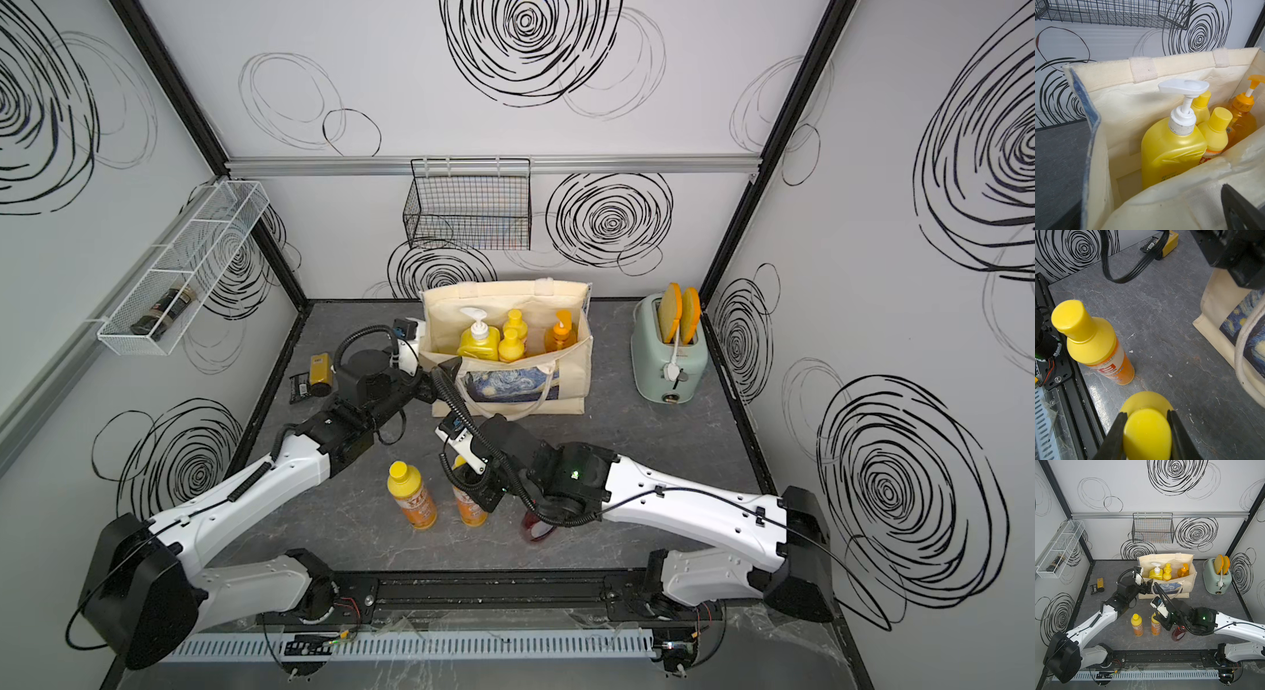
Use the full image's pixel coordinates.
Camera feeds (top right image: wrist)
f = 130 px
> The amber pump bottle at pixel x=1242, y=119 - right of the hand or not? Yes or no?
Yes.
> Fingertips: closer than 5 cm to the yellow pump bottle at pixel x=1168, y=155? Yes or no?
No.
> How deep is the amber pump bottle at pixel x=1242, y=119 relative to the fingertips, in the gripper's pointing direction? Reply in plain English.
The axial distance from the jaws to the amber pump bottle at pixel x=1242, y=119 is 17.7 cm.
